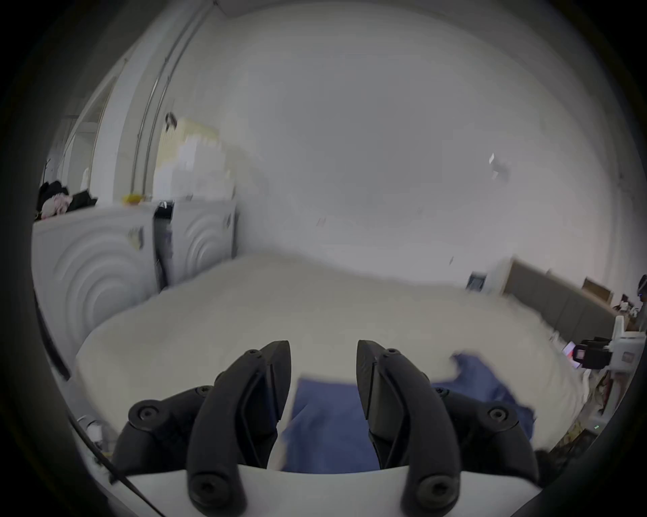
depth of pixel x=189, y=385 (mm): 283
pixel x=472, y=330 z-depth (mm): 641
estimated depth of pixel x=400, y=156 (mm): 1086
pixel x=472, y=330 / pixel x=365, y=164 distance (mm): 1125
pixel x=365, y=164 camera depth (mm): 1134
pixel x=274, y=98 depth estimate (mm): 1056
